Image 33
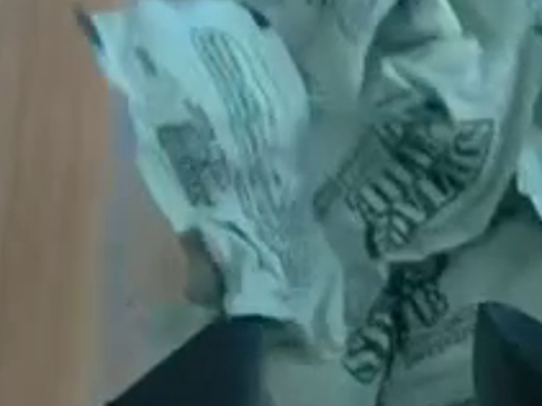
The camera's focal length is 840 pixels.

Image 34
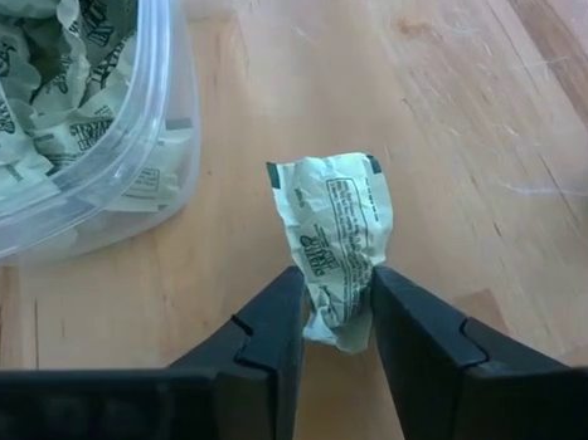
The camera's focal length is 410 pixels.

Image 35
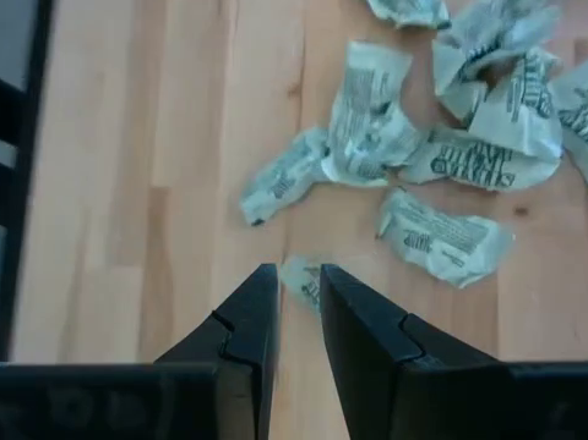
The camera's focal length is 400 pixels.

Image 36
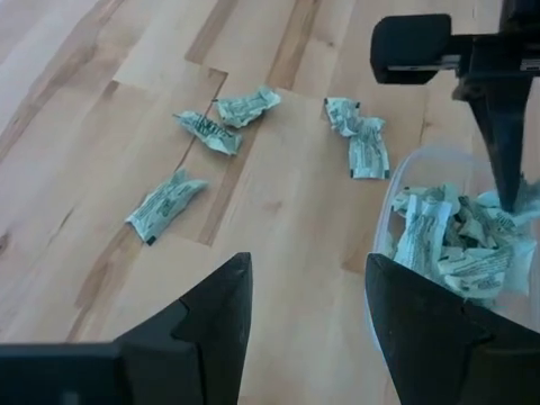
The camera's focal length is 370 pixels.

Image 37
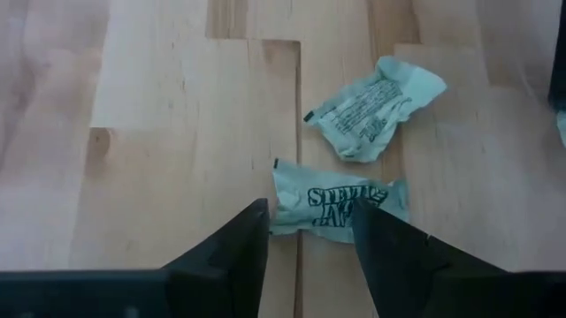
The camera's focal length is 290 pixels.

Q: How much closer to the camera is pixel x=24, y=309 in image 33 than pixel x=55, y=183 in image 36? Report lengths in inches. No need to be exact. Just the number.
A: 3
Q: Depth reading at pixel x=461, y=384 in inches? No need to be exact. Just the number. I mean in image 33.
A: 4
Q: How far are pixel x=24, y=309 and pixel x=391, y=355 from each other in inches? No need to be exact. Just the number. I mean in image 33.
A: 4
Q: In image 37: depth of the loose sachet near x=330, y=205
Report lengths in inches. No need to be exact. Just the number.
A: 4
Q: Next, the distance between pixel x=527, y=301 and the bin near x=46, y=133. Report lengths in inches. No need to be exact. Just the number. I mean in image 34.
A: 5
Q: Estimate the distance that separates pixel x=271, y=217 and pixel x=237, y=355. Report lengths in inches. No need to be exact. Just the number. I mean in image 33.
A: 1
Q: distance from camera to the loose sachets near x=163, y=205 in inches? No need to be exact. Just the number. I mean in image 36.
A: 10
